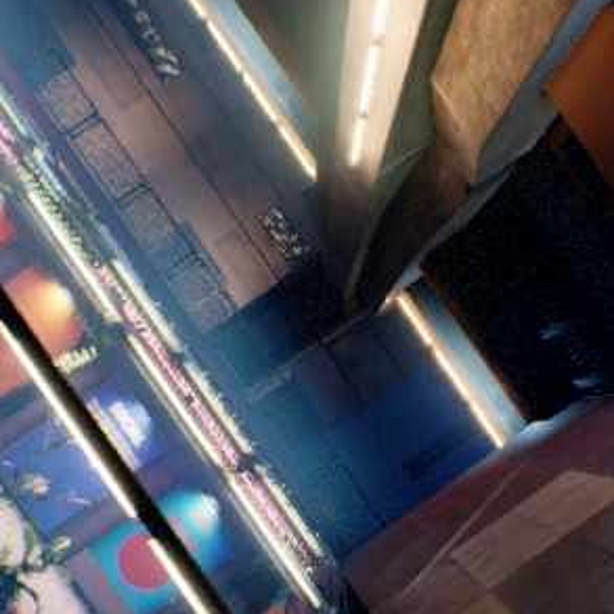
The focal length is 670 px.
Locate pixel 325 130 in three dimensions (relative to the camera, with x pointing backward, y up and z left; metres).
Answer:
(-18.90, 4.50, -0.55)

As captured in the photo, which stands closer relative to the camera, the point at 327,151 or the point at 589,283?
the point at 589,283

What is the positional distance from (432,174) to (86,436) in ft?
39.2

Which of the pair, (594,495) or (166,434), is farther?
(166,434)

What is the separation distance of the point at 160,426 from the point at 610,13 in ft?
49.3

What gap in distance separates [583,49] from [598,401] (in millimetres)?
10397

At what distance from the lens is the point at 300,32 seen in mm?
20573

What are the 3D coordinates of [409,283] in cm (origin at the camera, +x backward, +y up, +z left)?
(-2449, 66, -375)

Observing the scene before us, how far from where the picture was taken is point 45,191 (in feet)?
33.0

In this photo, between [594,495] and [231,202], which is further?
[231,202]

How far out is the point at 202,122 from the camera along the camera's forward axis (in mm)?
42896

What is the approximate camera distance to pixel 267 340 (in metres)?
28.8

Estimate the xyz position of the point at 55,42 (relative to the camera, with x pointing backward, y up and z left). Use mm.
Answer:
(-45901, 15882, 15534)

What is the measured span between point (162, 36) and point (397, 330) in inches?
890

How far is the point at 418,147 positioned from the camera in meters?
14.9

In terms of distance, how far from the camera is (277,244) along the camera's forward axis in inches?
1668

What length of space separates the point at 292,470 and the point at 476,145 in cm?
1106

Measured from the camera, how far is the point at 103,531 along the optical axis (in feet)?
61.4

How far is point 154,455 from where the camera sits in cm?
1898

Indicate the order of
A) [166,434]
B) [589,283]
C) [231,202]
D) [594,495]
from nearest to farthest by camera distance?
[594,495] → [589,283] → [166,434] → [231,202]

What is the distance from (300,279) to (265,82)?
7834 mm

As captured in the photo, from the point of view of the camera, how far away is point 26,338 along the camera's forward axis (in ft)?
19.9

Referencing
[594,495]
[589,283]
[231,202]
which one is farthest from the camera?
[231,202]
